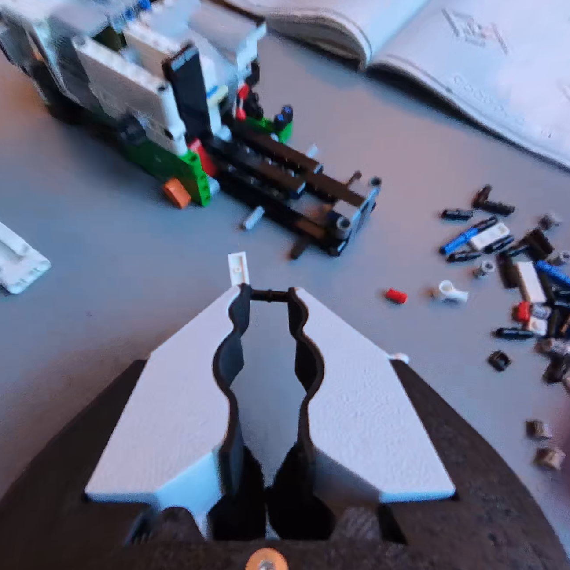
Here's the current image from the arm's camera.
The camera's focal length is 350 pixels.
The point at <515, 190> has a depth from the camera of 23.1 centimetres.
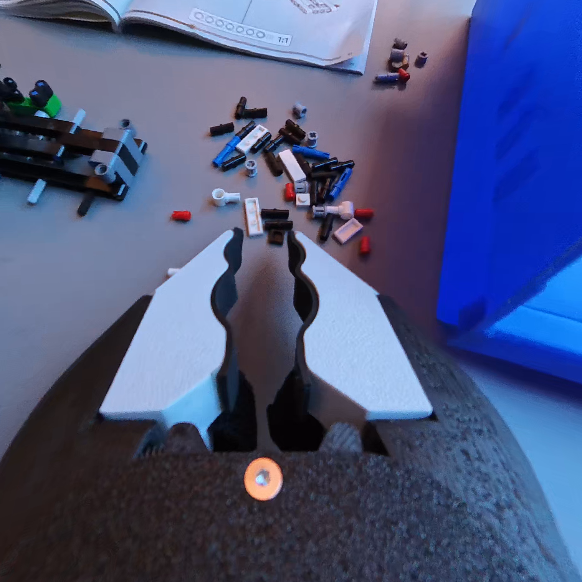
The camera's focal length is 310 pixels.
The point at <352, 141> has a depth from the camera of 20.0 centimetres.
